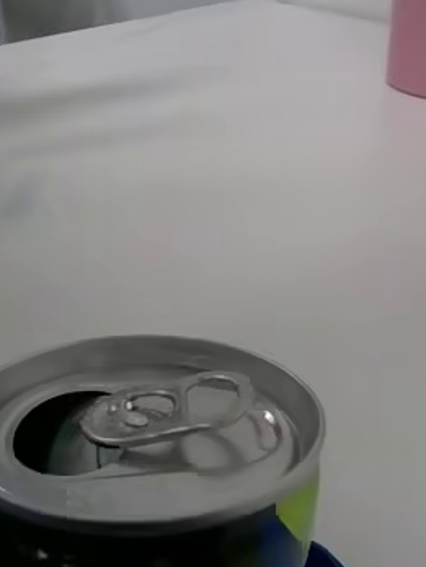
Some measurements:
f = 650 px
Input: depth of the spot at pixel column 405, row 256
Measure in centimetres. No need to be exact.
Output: 33
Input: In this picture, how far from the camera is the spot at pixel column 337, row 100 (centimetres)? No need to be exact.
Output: 56
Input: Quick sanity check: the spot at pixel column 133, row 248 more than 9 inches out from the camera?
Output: yes
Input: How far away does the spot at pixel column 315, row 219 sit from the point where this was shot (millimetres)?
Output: 373
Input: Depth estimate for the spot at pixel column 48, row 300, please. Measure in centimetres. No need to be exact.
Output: 31
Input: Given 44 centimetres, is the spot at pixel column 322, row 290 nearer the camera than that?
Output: yes
